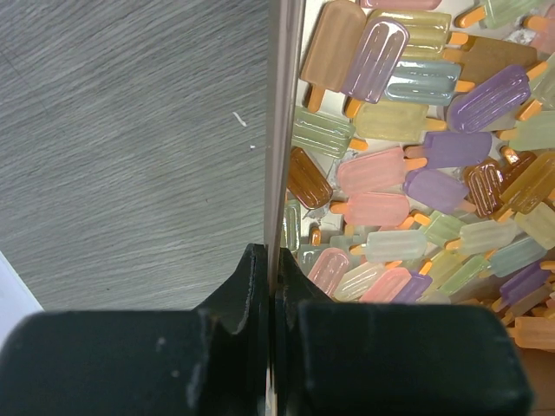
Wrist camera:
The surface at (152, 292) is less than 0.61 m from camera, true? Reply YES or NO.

YES

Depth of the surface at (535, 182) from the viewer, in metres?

~0.144 m

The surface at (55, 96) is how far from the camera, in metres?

~0.219 m

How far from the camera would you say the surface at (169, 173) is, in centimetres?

~22.6 cm

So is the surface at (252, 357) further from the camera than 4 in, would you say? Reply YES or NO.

NO

